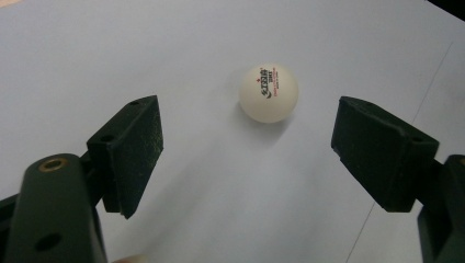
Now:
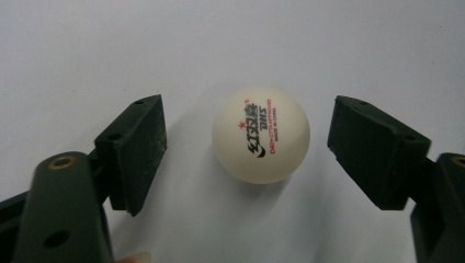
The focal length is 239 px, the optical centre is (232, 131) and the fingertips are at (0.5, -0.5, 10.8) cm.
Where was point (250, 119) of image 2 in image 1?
[263, 77]
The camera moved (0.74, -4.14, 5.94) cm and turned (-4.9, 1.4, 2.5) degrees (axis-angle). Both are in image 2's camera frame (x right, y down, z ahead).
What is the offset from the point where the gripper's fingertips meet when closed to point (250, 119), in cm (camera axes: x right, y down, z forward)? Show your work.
Same point in image 1: (263, 77)
Lens distortion: small
Without the rotation = (263, 77) rotated by (4.9, -1.4, -2.5) degrees = (255, 54)
Disparity in y = 54 - 119 = -65 px
Pixels from centre = 54 - 131 = -77 px
Depth = (focal length * move down - pixels from centre * move ahead) / disparity = (239 * (-4.14) - (-77) * 5.94) / (-65) = (-989.46 - (-457.38)) / (-65) = -532.08 / (-65) = 8.2 cm
Right of the camera = (x - centre x) * depth / focal length = (250 - 232) * 8.2 / 239 = 0.6 cm
Down from the camera = (y - centre y) * depth / focal length = (119 - 131) * 8.2 / 239 = -0.4 cm
Offset = (right, down, depth) - fingertips = (0.6, -0.4, 8.2) - (0.5, -0.5, 10.8) = (0.1, 0.1, -2.6) cm
Is that point where the fingertips would close? yes
